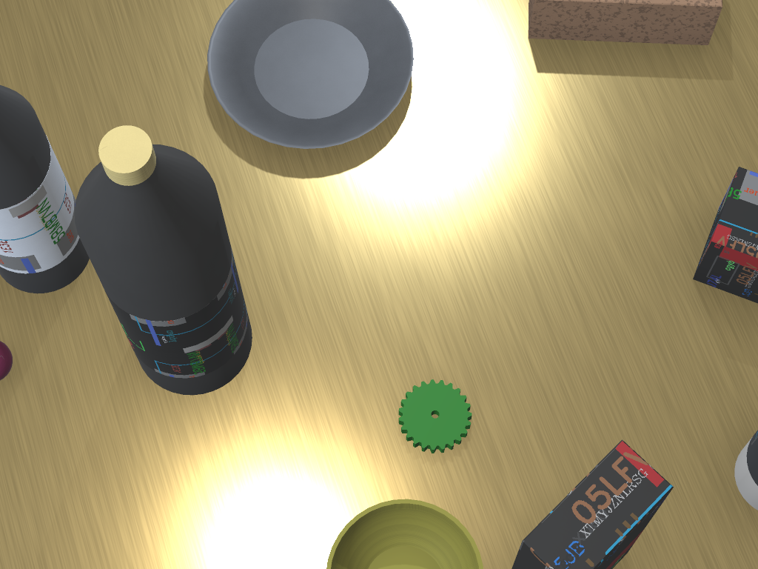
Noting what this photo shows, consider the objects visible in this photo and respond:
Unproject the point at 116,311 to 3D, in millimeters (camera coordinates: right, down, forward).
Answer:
(-174, 18, 987)

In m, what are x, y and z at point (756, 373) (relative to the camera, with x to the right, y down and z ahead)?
(0.280, 0.066, 1.107)

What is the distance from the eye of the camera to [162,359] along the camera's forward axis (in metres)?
1.034

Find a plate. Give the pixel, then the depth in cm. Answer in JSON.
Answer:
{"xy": [310, 68], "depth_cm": 120.3}

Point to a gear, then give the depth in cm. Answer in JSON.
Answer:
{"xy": [429, 426], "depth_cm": 108.3}

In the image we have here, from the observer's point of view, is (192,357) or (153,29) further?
(153,29)

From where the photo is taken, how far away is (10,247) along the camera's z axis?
41.50 inches

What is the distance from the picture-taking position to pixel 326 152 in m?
1.179

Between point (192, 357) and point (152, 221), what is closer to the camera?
point (152, 221)

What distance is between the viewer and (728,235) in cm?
106.9

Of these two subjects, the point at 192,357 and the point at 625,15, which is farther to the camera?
the point at 625,15

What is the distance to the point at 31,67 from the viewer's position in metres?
1.210

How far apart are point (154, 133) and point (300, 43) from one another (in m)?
0.140

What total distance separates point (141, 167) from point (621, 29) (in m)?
0.511

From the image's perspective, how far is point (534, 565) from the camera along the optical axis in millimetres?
892

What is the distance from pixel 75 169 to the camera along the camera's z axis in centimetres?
117.5

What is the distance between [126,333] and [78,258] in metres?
0.118

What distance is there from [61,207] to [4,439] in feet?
0.592

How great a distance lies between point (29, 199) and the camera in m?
1.004
